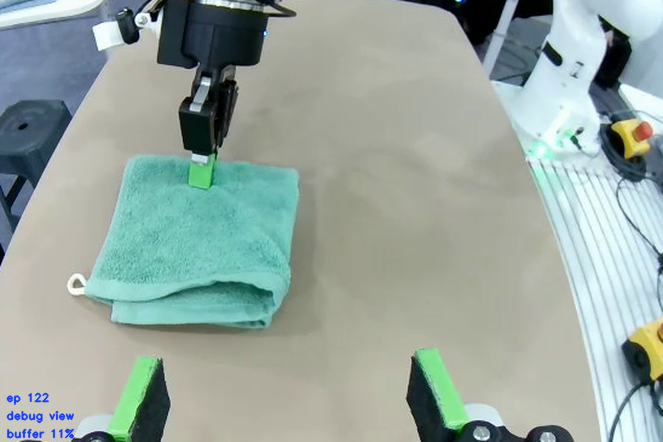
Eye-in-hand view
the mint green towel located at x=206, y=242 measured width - 17.6 cm
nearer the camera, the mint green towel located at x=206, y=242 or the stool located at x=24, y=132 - The mint green towel
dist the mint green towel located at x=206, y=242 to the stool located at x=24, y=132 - 112.6 cm
